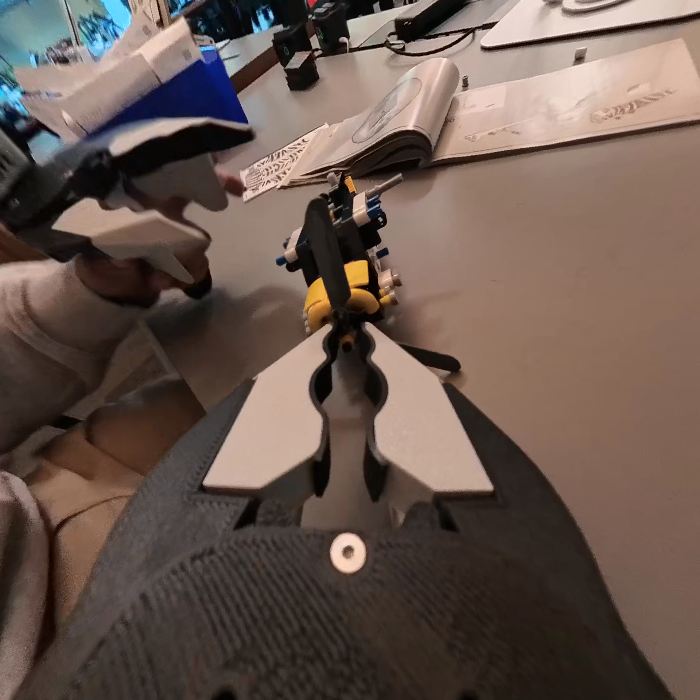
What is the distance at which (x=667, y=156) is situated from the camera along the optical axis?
0.643ft

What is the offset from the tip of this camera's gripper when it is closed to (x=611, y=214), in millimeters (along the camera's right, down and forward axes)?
(167, -72, 35)

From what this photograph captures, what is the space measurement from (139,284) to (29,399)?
157 mm

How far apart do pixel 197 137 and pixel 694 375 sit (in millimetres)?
289

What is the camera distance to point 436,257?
22.0 centimetres

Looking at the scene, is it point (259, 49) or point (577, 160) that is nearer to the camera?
point (577, 160)

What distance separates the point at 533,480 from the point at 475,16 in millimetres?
666

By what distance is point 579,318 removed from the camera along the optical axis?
0.530 ft

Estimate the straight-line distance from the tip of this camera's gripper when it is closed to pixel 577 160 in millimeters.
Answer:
225

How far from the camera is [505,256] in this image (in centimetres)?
19.9

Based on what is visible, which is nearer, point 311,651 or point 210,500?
point 311,651

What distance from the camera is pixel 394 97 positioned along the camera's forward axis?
1.024 feet

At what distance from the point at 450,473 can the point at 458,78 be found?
40.8 centimetres

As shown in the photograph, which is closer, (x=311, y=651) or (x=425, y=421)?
(x=311, y=651)

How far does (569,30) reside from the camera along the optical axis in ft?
1.037

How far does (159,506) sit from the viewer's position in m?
0.060

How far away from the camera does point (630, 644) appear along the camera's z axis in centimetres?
4.4

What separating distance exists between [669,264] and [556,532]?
7.39 inches

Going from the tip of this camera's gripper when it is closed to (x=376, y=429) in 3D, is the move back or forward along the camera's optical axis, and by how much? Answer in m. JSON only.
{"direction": "back", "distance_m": 0.075}

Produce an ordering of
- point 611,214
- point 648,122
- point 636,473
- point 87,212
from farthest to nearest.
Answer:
point 648,122
point 611,214
point 87,212
point 636,473

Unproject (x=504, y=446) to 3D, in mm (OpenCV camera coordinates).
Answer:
(39, 24, 74)

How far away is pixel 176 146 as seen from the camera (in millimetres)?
185

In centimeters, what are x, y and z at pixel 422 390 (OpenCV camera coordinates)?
(2.2, 1.3, 9.1)

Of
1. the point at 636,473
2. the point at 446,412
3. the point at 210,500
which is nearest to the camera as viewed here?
the point at 210,500

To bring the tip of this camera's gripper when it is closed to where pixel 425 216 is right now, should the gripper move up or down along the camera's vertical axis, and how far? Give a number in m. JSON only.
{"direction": "up", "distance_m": 0.098}

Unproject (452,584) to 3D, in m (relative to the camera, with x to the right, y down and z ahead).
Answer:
(0.016, 0.037, 0.046)

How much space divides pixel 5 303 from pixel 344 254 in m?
0.275
